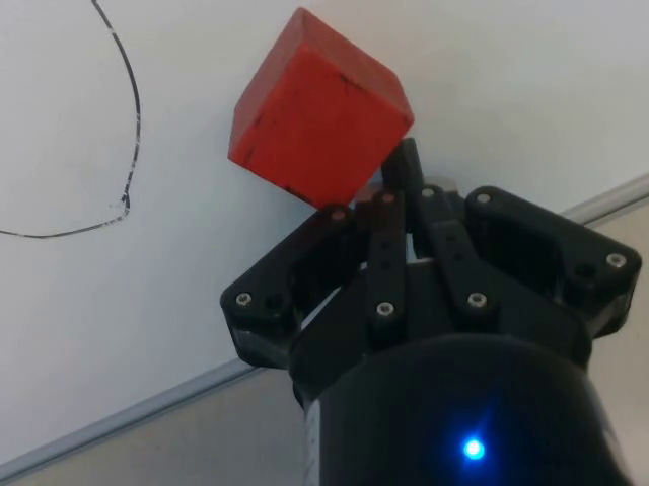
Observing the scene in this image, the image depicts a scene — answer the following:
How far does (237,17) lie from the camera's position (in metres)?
0.241

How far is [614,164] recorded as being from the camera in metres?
0.290

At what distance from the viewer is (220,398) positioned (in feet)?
1.246

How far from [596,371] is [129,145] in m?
0.299

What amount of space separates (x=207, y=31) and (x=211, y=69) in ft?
0.049

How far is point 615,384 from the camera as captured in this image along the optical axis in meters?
0.388

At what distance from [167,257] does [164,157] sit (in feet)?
0.183

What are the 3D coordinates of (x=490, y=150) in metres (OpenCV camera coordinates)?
(0.075, -0.047, 0.282)

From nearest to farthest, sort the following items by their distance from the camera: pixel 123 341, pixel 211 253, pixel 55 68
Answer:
pixel 55 68 → pixel 211 253 → pixel 123 341

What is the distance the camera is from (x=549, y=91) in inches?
10.49

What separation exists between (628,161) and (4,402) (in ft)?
1.180

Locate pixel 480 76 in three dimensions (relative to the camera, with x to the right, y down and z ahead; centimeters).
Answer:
(6.5, -7.5, 26.1)

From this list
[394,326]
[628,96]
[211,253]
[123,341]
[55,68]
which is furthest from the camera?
[123,341]

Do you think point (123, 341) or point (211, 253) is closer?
point (211, 253)

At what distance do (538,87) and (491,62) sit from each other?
25 millimetres

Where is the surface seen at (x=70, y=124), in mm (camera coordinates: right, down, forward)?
(-108, -55, 263)

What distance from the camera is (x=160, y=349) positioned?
344 mm

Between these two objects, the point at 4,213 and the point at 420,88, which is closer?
the point at 420,88

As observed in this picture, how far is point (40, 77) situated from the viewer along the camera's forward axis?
250 mm

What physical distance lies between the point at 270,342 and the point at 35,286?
0.659 ft

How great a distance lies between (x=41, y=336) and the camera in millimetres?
333

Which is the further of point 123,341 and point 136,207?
point 123,341

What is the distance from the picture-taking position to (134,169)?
0.909 ft
